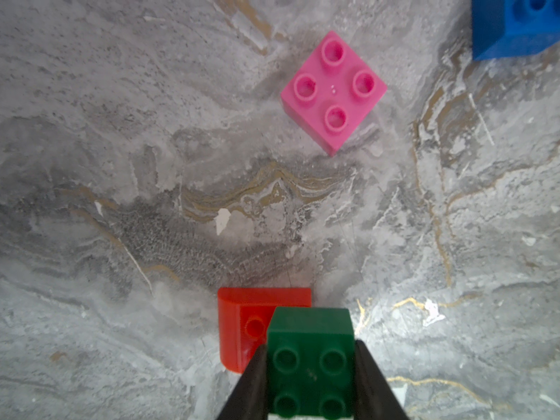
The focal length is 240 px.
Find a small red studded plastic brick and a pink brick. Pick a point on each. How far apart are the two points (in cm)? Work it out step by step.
Small red studded plastic brick: at (246, 305), depth ≈ 10.7 cm
Pink brick: at (333, 90), depth ≈ 9.5 cm
Difference in the image plane ≈ 9.2 cm
Depth difference = 10.7 − 9.5 = 1.2 cm
Total distance = √(difference in the image plane² + depth difference²) = √(9.2² + 1.2²) = 9.3 cm
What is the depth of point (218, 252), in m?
0.121
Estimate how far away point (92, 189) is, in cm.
11.7
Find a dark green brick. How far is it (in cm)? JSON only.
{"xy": [310, 335], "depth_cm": 8.2}
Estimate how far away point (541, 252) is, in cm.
12.2
